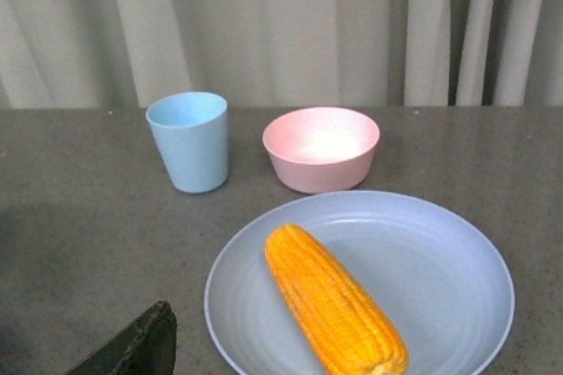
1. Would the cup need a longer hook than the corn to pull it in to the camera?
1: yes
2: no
1: yes
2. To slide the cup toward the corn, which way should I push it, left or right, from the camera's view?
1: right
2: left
1: right
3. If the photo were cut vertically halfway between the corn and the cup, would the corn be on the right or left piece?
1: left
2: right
2: right
